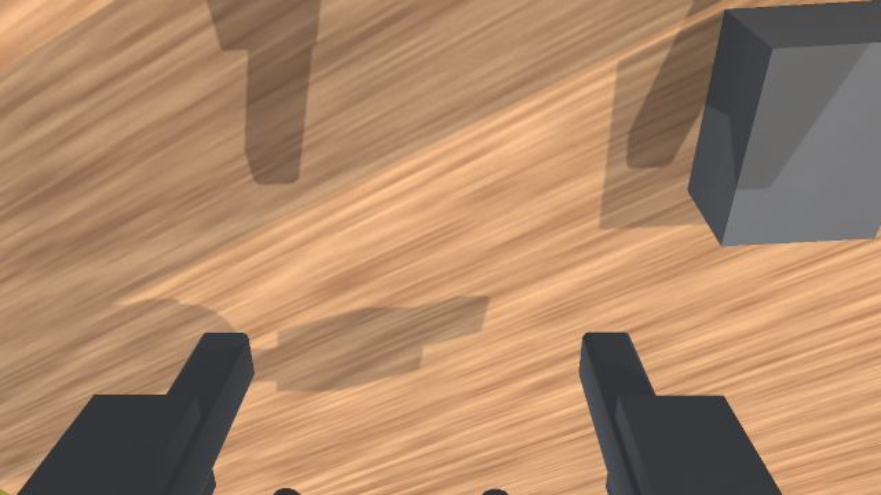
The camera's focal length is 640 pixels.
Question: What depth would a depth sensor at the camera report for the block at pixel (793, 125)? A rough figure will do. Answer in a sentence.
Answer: The distance from the camera to the block at pixel (793, 125) is 0.15 metres.

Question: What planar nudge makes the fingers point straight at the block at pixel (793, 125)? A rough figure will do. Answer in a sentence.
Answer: For the TCP to aim directly at the block at pixel (793, 125), the required in-plane correction is 0.09 metres right and 0.06 metres up.

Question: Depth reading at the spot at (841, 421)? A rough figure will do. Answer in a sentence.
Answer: From where the picture was taken, the spot at (841, 421) is about 0.26 metres away.

